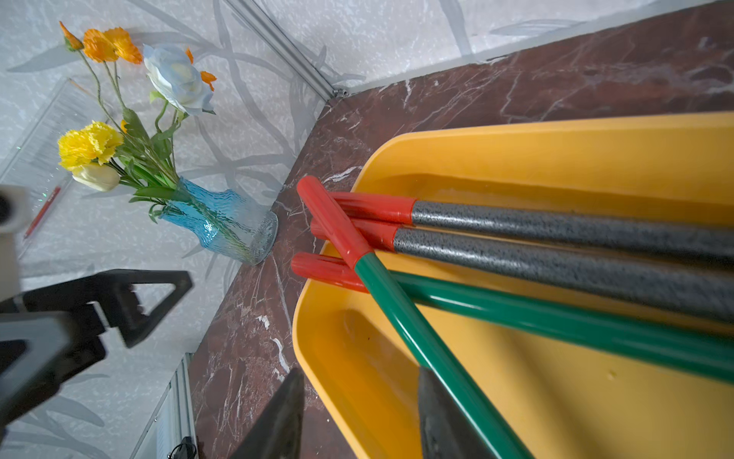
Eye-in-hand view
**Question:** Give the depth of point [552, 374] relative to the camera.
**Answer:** 178 mm

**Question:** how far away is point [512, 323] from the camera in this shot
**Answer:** 170 mm

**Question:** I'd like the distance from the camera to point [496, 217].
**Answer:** 184 mm

